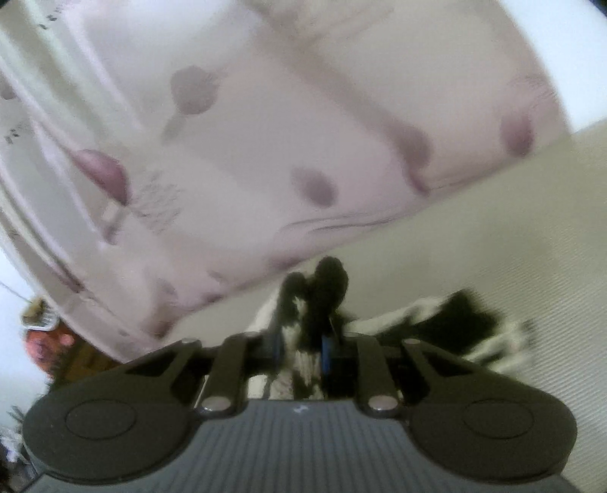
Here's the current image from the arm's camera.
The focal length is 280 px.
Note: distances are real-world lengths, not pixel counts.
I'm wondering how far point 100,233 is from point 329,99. 626 mm
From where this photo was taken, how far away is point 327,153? 386 mm
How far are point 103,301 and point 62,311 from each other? 477 mm
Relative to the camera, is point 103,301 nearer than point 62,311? yes
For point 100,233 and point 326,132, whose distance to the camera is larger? point 100,233
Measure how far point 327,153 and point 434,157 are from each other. 150 mm
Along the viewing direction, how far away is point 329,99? 337 mm
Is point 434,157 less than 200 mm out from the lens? no
